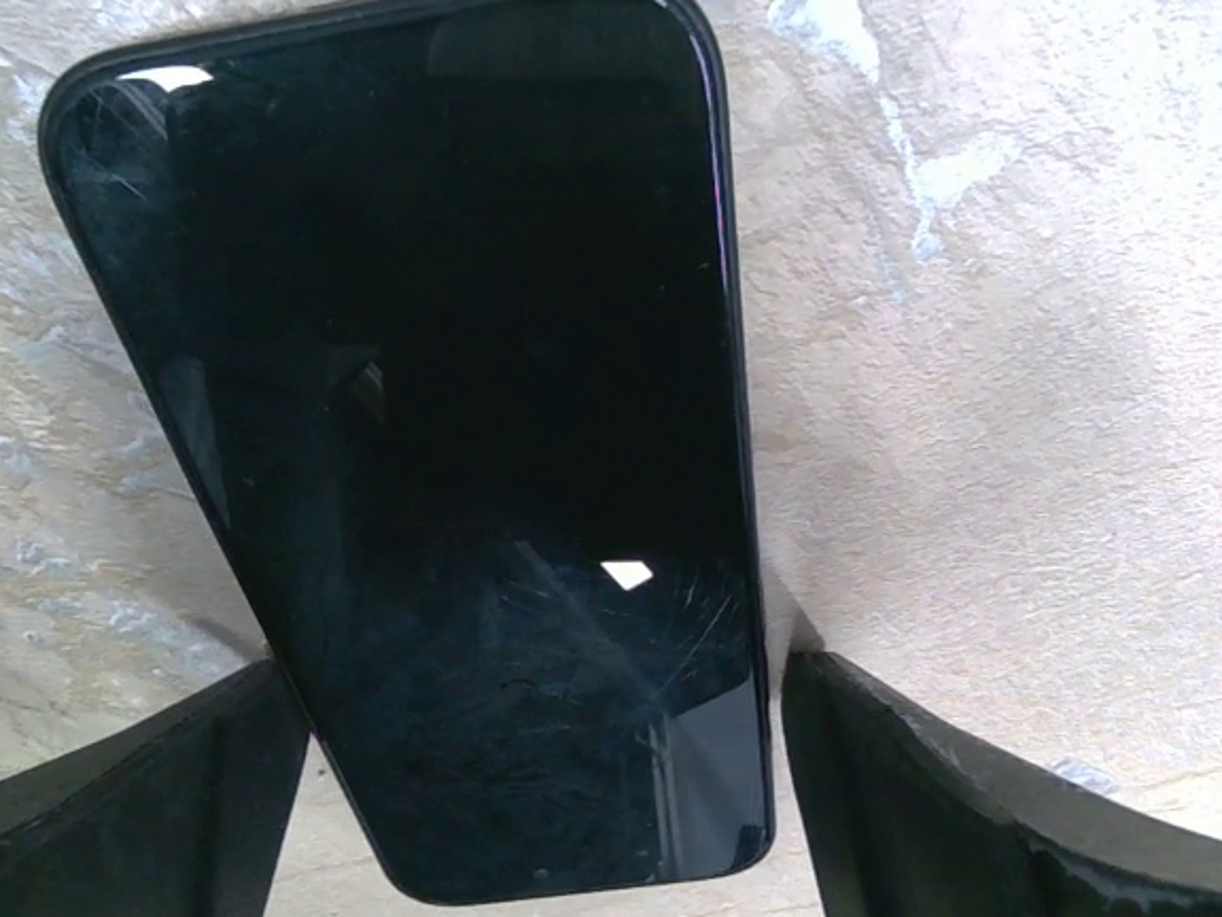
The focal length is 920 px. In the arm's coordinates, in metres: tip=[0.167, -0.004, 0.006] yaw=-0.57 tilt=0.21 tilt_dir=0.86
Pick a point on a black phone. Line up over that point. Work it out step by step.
Black phone: pixel (393, 196)
Spot straight below the gripper: (549, 672)
Gap right in the picture ≈ -0.014 m
Gap up in the picture ≈ 0.079 m
Picture right, in the arm's axes = (cos(yaw), sin(yaw)) = (cos(-0.57), sin(-0.57)) = (0.842, -0.540)
Picture up, in the arm's axes = (-sin(yaw), cos(yaw)) = (0.540, 0.842)
Move = gap right × picture right + gap up × picture up = -0.014 × (0.842, -0.540) + 0.079 × (0.540, 0.842) = (0.031, 0.074) m
Target = tip + move = (0.167, -0.004) + (0.031, 0.074) = (0.198, 0.070) m
Distance to move = √(0.031² + 0.074²) = 0.080 m
Lined up already (within 0.02 m)? 0.080 ≥ 0.02, so no
